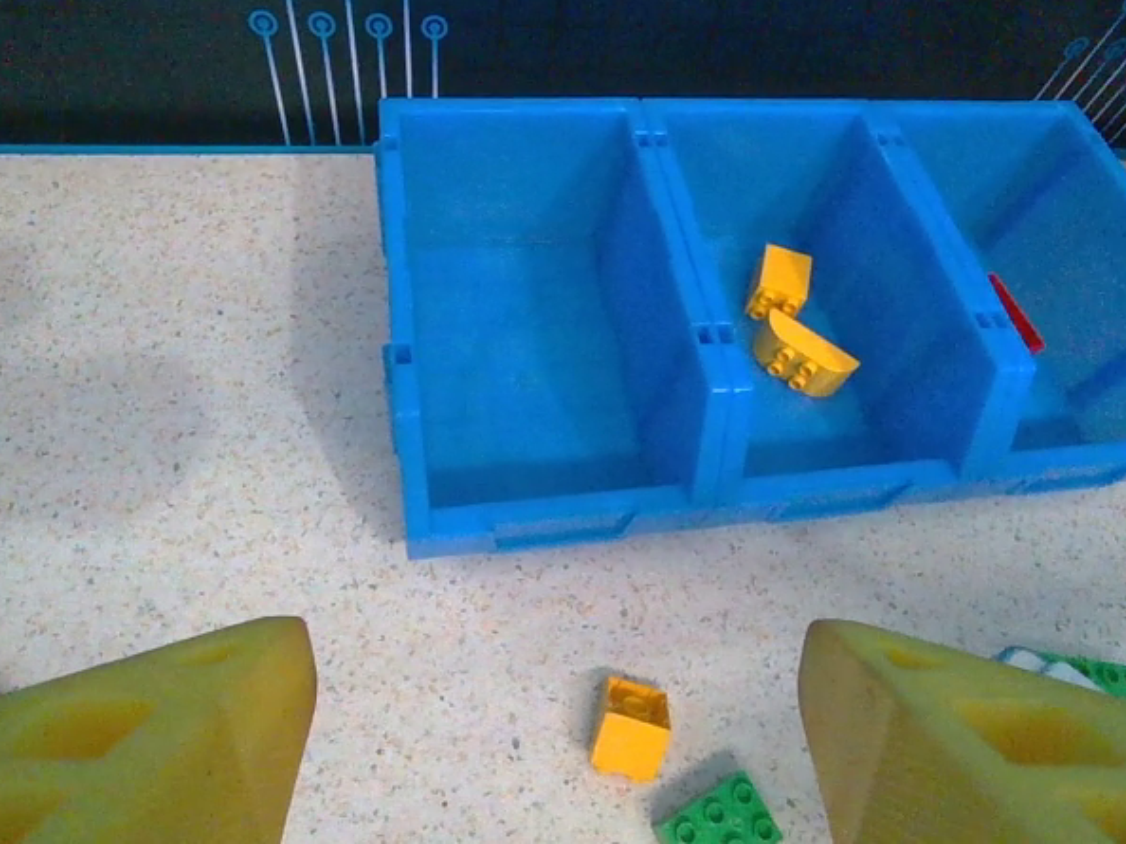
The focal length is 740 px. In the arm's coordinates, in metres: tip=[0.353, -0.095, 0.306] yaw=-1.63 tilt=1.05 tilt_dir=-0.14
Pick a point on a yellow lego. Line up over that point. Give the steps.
Yellow lego: at (634, 721)
Spot straight below the gripper: (460, 801)
Offset right in the picture ≈ 0.075 m
Offset up in the picture ≈ 0.033 m
Picture right, in the arm's axes = (cos(yaw), sin(yaw)) = (cos(-1.63), sin(-1.63)) = (-0.059, -0.998)
Picture up, in the arm's axes = (-sin(yaw), cos(yaw)) = (0.998, -0.059)
Move = offset right × picture right + offset up × picture up = 0.075 × (-0.059, -0.998) + 0.033 × (0.998, -0.059) = (0.029, -0.077) m
Target = tip + move = (0.353, -0.095) + (0.029, -0.077) = (0.382, -0.172) m
Length of the move = √(0.029² + (-0.077)²) = 0.082 m
Lined up before the move (within 0.02 m)? 0.082 ≥ 0.02, so no
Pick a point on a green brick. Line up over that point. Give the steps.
Green brick: at (730, 814)
Spot straight below the gripper: (460, 801)
Offset right in the picture ≈ 0.121 m
Offset up in the picture ≈ -0.004 m
Picture right, in the arm's axes = (cos(yaw), sin(yaw)) = (cos(-1.63), sin(-1.63)) = (-0.059, -0.998)
Picture up, in the arm's axes = (-sin(yaw), cos(yaw)) = (0.998, -0.059)
Move = offset right × picture right + offset up × picture up = 0.121 × (-0.059, -0.998) + (-0.004) × (0.998, -0.059) = (-0.011, -0.121) m
Target = tip + move = (0.353, -0.095) + (-0.011, -0.121) = (0.342, -0.216) m
Length of the move = √((-0.011)² + (-0.121)²) = 0.121 m
Lined up before the move (within 0.02 m)? 0.121 ≥ 0.02, so no
